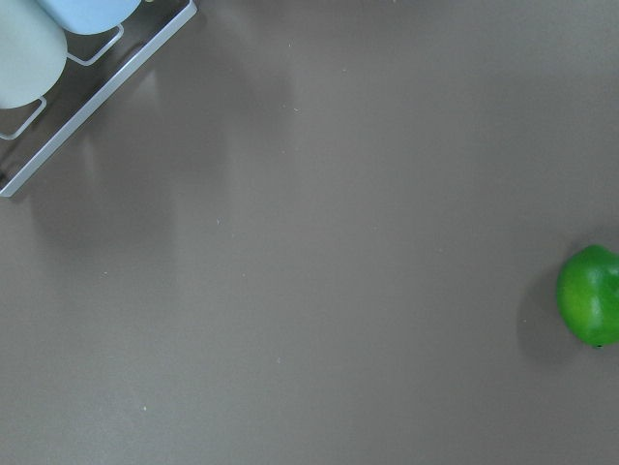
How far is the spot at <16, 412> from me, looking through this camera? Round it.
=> 37 centimetres.
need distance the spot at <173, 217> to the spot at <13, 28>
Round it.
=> 16 centimetres.
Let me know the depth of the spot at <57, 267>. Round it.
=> 37 centimetres.
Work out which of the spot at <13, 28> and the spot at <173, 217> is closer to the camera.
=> The spot at <13, 28>.
